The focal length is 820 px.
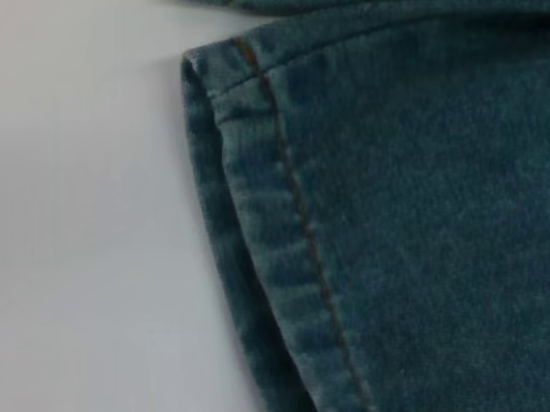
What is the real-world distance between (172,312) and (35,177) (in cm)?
5.2

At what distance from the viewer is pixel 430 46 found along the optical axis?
219 mm

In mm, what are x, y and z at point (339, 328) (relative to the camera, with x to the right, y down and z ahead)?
(17, 31, 208)

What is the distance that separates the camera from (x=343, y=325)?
20.8 centimetres

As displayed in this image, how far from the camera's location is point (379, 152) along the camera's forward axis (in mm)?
216

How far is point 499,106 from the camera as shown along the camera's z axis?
21.6cm

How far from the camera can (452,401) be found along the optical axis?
0.660ft

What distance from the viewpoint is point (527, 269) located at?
8.23 inches

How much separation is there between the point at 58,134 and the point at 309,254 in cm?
7.6

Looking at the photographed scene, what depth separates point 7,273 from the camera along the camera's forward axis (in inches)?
8.57

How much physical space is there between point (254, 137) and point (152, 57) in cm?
3.8

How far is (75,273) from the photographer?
0.217 metres

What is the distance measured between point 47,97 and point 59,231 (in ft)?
0.124

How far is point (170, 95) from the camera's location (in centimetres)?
22.8

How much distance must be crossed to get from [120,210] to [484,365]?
0.103 metres

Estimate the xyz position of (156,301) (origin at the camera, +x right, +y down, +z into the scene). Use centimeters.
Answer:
(-3.1, 2.5, 21.4)

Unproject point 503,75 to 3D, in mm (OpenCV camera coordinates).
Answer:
(60, -34, 217)

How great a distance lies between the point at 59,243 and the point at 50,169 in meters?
0.020
